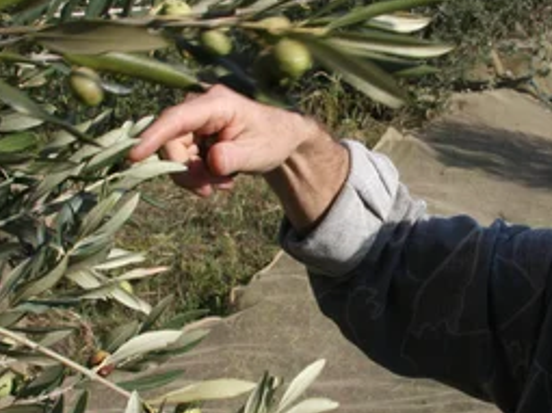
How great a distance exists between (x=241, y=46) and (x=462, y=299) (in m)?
1.28

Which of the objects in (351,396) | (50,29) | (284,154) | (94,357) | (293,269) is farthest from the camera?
(293,269)

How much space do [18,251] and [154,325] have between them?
24 cm

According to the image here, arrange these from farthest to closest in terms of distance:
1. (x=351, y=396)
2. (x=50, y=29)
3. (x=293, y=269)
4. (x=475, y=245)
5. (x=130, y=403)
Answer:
1. (x=293, y=269)
2. (x=351, y=396)
3. (x=475, y=245)
4. (x=130, y=403)
5. (x=50, y=29)

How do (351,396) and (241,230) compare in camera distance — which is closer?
(351,396)

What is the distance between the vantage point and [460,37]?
34.6 feet

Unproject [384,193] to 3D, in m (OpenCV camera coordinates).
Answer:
(0.21, -0.03, 1.97)

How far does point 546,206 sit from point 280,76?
330 inches

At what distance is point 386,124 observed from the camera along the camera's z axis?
970 cm

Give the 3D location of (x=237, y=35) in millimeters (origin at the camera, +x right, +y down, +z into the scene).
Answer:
(-32, -142, 853)

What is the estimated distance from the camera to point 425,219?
81.0 inches

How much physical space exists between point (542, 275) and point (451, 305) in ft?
0.62

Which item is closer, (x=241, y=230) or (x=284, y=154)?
(x=284, y=154)

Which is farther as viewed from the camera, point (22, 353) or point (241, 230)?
point (241, 230)

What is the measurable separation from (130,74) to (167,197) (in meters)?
6.47

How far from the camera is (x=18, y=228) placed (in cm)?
109

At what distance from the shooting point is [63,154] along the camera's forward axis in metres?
1.12

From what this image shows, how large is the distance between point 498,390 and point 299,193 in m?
0.68

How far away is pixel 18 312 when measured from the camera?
104 centimetres

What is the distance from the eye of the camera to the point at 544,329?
1.95 metres

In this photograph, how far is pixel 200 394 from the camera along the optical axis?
3.69ft

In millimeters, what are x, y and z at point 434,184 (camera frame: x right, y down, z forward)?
(1304, -178, 8311)

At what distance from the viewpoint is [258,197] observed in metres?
7.39
